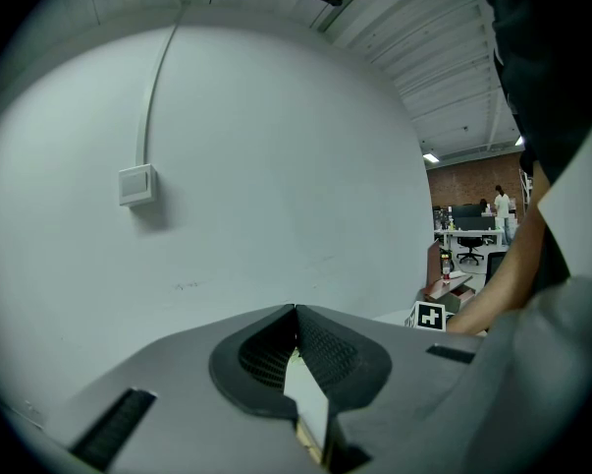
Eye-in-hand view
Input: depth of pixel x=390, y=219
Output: 73.3 centimeters
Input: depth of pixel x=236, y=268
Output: 38.1 centimeters
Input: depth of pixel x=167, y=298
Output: 29.4 centimeters
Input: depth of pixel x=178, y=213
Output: 30.9 centimeters
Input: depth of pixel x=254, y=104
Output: 38.1 centimeters
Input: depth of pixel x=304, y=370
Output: 34.5 centimeters
